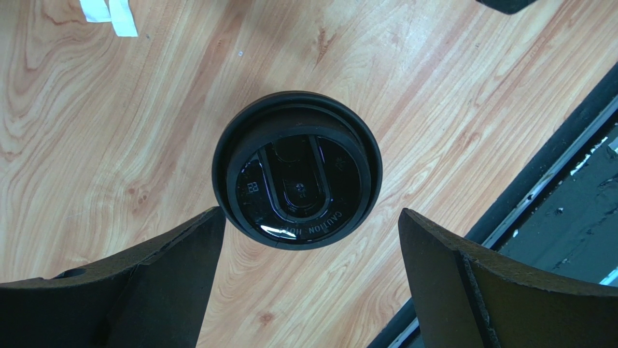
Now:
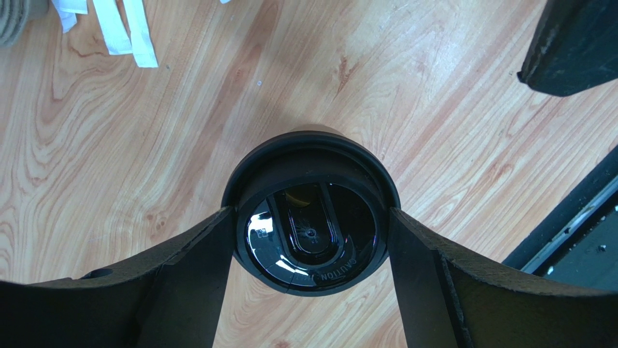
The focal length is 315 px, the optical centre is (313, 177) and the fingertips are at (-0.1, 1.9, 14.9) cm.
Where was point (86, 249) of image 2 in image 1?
[65, 226]
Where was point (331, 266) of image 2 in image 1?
[318, 219]
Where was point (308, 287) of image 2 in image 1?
[297, 240]
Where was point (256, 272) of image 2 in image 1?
[247, 226]
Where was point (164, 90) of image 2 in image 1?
[144, 60]
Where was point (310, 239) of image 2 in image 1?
[298, 193]
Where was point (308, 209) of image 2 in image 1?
[296, 164]
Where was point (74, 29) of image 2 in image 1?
out of view
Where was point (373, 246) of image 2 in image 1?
[357, 199]
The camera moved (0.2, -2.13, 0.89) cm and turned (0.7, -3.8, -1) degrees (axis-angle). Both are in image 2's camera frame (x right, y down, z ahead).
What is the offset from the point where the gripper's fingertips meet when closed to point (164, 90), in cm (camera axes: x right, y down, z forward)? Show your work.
In image 1: (144, 60)
Lens distortion: small
With the camera's turn undone = (144, 60) rotated by (-0.7, 3.8, 1) degrees = (173, 65)
Shift in y = 65 - 90 = -25 px
Pixels from centre = 65 - 177 = -112 px
Depth = (focal length * move down - pixels from centre * move ahead) / shift = (315 * (-2.13) - (-112) * 0.89) / (-25) = (-670.95 - (-99.68)) / (-25) = -571.27 / (-25) = 22.9 cm
Right of the camera = (x - centre x) * depth / focal length = (164 - 313) * 22.9 / 315 = -10.8 cm
Down from the camera = (y - centre y) * depth / focal length = (90 - 177) * 22.9 / 315 = -6.3 cm
Offset = (right, down, depth) - fingertips = (-10.8, -6.3, 22.9) - (-0.1, 1.9, 14.9) = (-10.7, -8.2, 8.0) cm
Would closing now pinch that exact spot? no
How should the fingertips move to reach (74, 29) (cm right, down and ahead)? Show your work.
In image 1: out of view, so can't triangulate
Estimated depth: about 21.1 cm
Right of the camera: about -16.3 cm
Down from the camera: about -10.0 cm
Offset = (right, down, depth) - fingertips = (-16.3, -10.0, 21.1) - (-0.1, 1.9, 14.9) = (-16.2, -11.9, 6.2) cm
Would closing now pinch that exact spot? no
